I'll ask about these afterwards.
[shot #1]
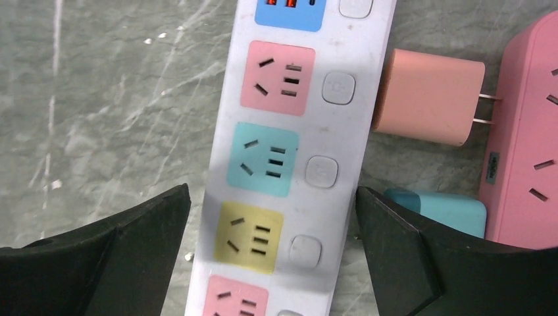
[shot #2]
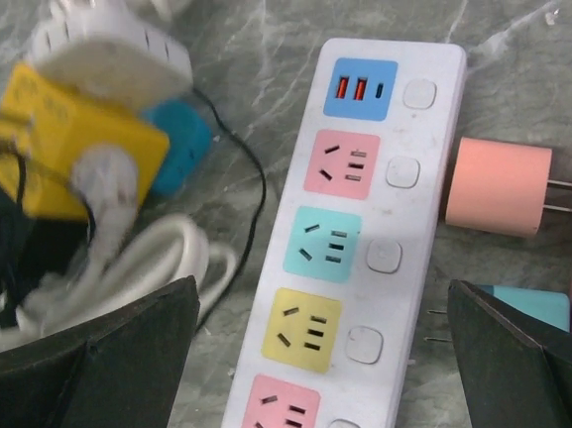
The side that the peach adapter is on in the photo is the right.
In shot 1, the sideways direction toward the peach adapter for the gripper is right.
